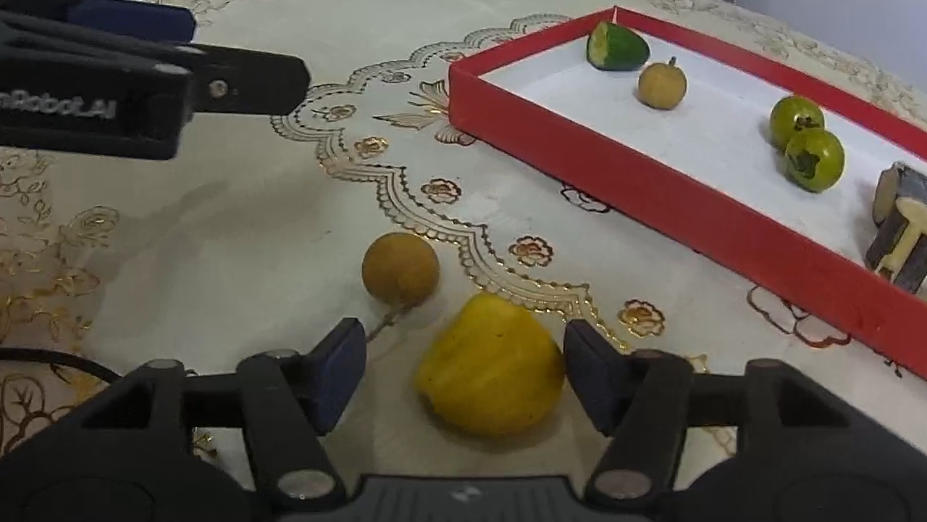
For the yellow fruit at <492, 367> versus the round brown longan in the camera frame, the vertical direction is down.
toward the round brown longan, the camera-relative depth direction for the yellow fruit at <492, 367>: farther
